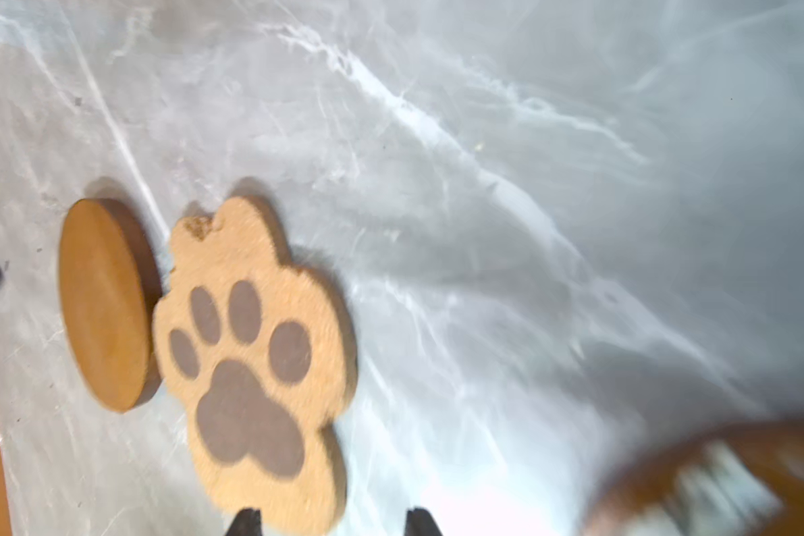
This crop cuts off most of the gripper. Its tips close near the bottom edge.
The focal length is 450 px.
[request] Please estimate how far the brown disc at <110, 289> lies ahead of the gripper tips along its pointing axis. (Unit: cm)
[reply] approx. 14.4 cm
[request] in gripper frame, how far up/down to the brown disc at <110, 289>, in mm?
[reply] 25 mm down
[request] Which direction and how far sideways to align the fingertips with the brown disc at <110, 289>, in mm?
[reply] 115 mm left
